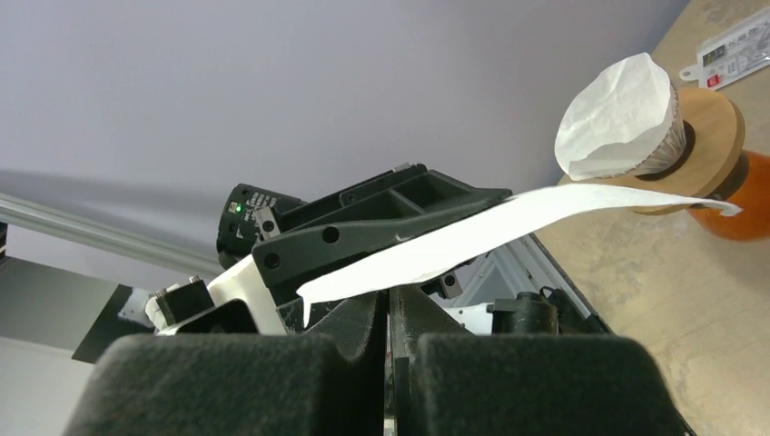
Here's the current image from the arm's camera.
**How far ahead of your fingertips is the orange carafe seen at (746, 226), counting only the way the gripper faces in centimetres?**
Roughly 16 centimetres.

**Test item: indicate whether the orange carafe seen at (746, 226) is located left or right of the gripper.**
Right!

